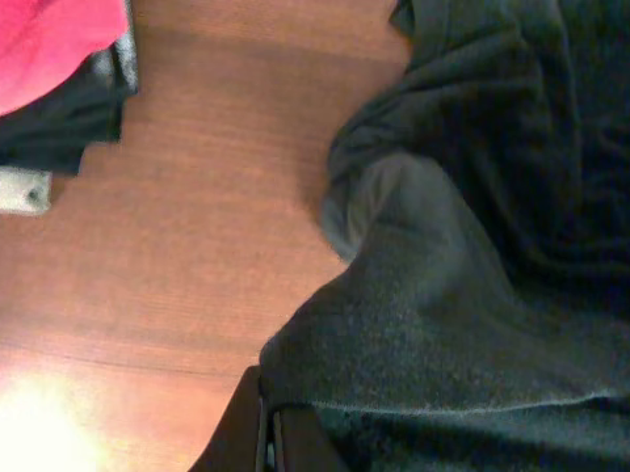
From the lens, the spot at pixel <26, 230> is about 319 mm away.
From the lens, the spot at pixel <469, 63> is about 344 mm away.
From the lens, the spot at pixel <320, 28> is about 336 mm away.
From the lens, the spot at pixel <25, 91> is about 249 mm away.
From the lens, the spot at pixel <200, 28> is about 326 mm away.
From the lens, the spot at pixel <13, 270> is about 319 mm away.
